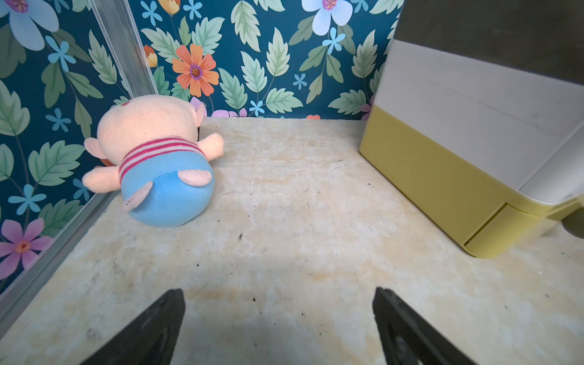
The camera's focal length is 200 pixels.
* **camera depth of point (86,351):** 14.8 cm
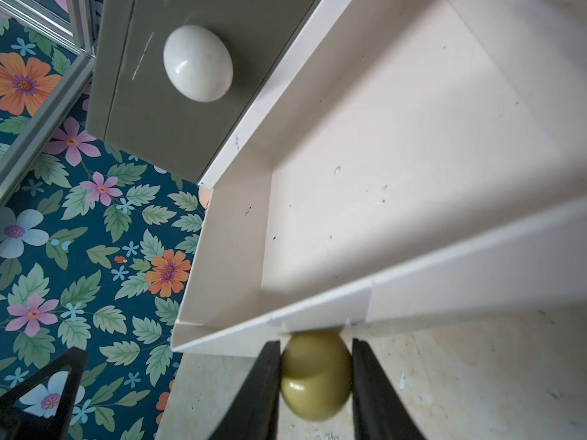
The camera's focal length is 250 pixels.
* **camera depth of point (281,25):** 11.2 cm
